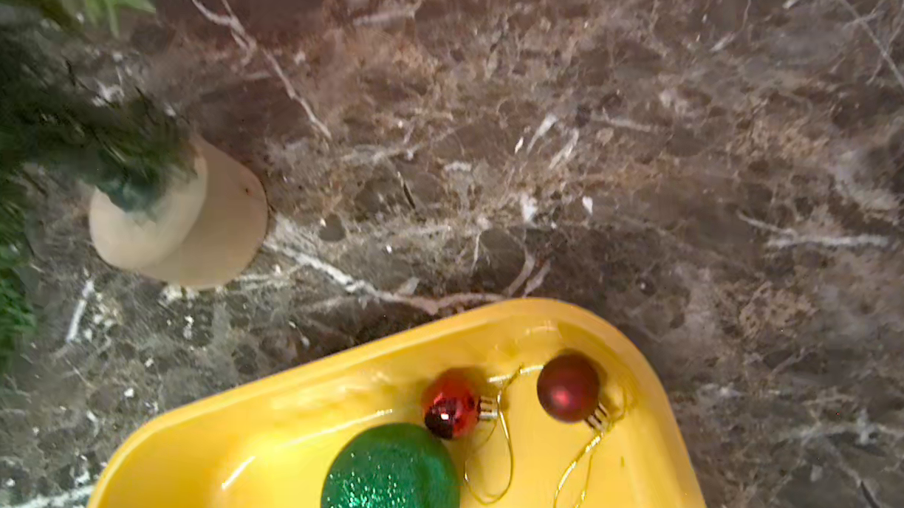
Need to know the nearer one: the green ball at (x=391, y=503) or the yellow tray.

The green ball

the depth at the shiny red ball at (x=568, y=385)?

21.0 centimeters

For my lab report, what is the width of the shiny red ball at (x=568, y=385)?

2.6 centimeters

